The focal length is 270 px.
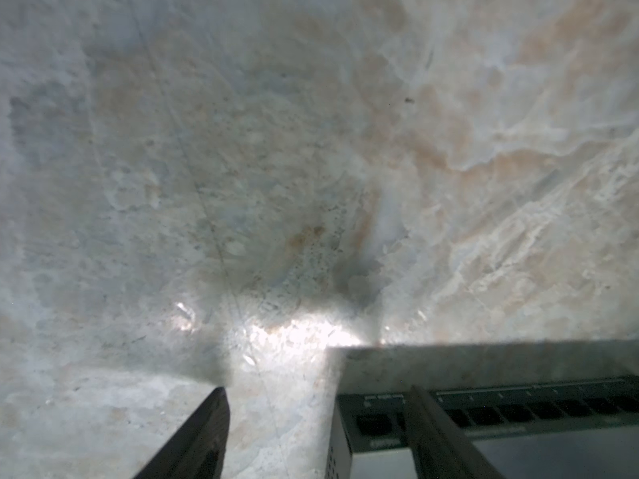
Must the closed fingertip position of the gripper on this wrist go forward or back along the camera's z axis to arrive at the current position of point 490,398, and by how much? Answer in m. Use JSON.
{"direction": "forward", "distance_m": 0.023}

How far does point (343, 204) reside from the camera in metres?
0.09

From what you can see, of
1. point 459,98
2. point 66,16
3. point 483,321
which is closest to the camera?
point 66,16

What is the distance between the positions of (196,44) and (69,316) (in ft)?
0.28

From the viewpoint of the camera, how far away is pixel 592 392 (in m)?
0.12

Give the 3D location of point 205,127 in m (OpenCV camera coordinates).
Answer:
(-0.031, -0.028, 0.073)

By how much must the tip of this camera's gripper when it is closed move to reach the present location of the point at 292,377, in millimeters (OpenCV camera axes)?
(-8, -3, 11)

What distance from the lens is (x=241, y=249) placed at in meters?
0.09

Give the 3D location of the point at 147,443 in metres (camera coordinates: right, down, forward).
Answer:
(-0.067, 0.075, 0.102)

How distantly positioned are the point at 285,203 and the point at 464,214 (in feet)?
0.20

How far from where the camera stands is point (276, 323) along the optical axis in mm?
95

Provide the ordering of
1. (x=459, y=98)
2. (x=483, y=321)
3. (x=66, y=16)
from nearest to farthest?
(x=66, y=16) < (x=459, y=98) < (x=483, y=321)

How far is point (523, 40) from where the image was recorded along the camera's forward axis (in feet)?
0.26

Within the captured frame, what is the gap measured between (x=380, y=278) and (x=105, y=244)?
0.09 meters

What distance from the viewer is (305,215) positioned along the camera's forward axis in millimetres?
85

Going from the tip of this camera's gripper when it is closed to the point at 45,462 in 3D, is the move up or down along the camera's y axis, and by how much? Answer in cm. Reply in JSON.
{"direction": "down", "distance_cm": 2.6}

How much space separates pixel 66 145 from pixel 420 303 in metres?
0.12

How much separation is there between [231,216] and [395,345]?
7.8 centimetres

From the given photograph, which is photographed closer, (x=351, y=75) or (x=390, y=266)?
(x=351, y=75)

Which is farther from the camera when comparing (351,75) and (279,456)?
(279,456)

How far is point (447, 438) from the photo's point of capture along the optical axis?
2.71 inches

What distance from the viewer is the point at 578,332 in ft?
0.40

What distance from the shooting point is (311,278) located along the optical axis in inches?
3.62

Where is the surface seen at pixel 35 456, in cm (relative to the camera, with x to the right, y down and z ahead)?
(-10.6, 7.6, 9.6)

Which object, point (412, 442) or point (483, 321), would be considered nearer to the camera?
point (412, 442)

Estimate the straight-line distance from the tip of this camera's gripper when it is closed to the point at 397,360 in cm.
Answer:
3.9

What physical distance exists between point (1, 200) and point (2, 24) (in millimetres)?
39
